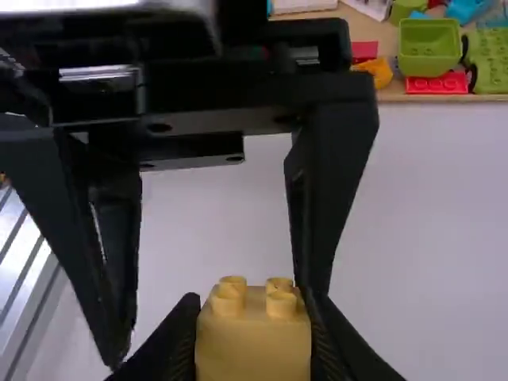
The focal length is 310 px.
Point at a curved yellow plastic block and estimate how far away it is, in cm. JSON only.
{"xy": [378, 67], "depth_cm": 37.7}
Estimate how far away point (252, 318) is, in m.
0.082
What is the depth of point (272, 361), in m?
0.082
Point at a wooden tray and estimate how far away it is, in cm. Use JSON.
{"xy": [363, 28], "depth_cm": 44.2}
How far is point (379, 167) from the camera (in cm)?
34.6
